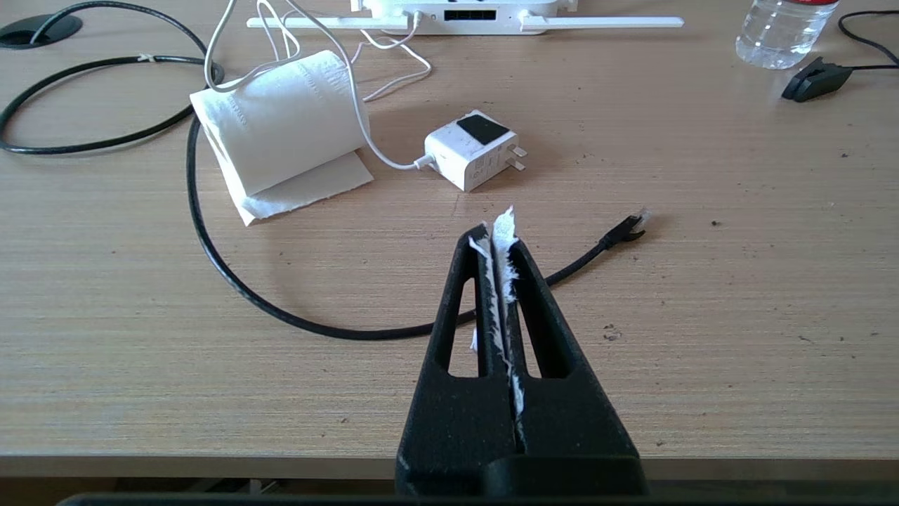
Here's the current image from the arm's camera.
How far away from the viewer does the white adapter at (473,148) sit? Answer: It's about 13.2 inches away.
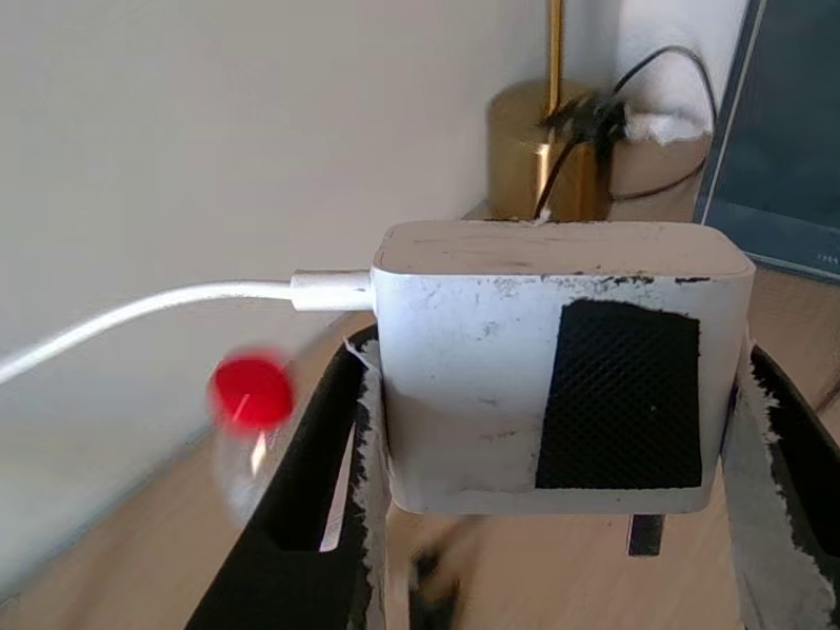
How far away from the viewer does the white adapter sit? Answer: It's about 4.3 inches away.
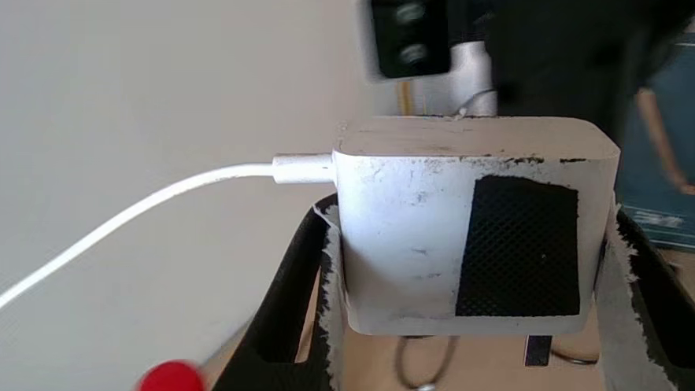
How far away from the viewer does the white adapter at (476,196) sit? Answer: It's about 4.3 inches away.
